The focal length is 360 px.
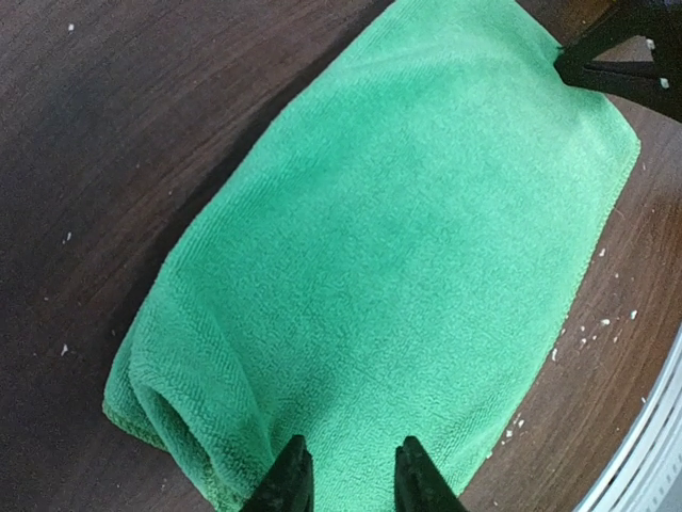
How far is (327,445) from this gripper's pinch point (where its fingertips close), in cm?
3.5

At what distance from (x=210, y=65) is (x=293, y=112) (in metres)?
0.057

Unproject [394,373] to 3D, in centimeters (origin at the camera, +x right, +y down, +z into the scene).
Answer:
(1.7, 4.0, 13.0)

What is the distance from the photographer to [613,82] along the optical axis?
0.134 metres

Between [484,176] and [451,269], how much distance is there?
43 millimetres

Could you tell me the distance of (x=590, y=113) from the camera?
0.160m

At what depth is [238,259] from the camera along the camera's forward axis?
0.387 feet

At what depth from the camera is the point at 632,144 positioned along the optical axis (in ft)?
0.529

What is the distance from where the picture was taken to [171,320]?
98 mm

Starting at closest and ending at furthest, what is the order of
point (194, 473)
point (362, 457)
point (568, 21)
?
point (194, 473) → point (362, 457) → point (568, 21)

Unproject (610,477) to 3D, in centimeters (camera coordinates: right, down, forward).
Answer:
(18.4, 14.9, 17.7)

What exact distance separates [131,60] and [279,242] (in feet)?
0.380

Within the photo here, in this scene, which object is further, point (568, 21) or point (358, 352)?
point (568, 21)

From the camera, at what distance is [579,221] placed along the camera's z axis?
15.5 centimetres

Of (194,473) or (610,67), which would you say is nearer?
(194,473)

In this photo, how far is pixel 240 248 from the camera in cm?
11.8

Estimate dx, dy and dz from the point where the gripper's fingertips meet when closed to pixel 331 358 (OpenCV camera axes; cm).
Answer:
(-0.7, -2.0, 3.3)

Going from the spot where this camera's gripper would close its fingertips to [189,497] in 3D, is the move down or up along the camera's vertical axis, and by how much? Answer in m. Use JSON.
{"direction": "down", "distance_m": 0.048}

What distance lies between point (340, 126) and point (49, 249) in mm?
133

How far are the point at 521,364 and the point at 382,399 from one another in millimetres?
66

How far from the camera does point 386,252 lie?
131 millimetres

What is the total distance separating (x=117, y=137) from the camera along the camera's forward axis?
124 mm

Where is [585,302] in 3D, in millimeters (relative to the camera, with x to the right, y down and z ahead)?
(132, 20, 171)

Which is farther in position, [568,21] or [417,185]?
[568,21]

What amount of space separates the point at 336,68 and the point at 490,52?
8.1 centimetres

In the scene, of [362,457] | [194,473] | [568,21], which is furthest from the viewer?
[568,21]

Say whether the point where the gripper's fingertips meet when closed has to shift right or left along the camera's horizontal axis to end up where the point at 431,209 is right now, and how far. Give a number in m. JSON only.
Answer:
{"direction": "right", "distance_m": 0.030}
